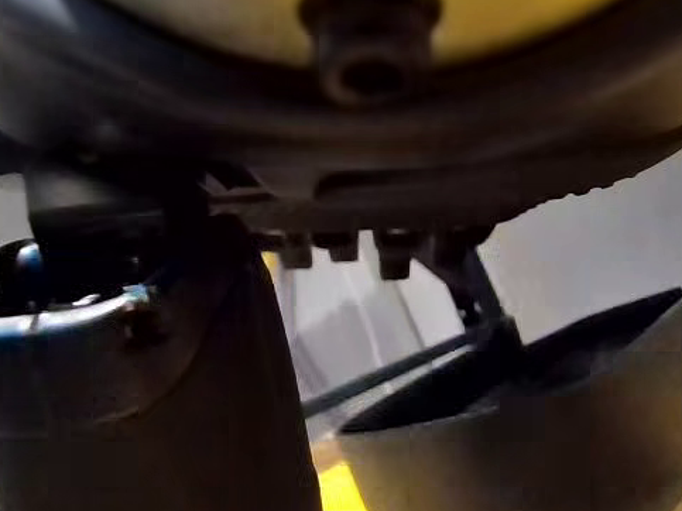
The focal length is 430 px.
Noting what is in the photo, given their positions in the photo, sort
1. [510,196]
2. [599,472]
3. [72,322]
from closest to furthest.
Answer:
[72,322] → [510,196] → [599,472]

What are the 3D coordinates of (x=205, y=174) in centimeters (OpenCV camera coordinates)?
(-1.9, -1.1, 6.1)

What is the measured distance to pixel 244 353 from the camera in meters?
0.062

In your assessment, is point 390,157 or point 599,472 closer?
point 390,157

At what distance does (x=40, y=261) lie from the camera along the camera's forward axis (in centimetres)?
6.0

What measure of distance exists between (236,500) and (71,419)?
2.5 centimetres

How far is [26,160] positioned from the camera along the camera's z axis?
0.199ft

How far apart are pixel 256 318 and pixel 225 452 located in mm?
20

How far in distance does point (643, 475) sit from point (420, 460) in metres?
0.058

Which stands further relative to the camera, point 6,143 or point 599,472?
point 599,472

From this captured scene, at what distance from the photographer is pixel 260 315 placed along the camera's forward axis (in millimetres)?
66

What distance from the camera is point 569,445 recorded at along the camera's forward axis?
0.347 ft

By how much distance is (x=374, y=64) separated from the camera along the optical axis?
49 mm

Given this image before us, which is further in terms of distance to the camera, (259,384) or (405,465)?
(405,465)

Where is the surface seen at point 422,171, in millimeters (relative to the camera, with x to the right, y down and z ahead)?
(12, -12, 63)

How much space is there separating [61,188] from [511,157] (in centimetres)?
6.2

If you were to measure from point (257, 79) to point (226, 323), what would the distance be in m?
0.033

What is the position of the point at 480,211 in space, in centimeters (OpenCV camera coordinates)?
(2.4, -0.8, 7.6)

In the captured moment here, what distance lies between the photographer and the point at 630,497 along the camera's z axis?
0.105 m

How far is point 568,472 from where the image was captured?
0.341 feet

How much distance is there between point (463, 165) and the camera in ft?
0.207

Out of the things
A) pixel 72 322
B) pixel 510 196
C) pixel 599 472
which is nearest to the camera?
pixel 72 322
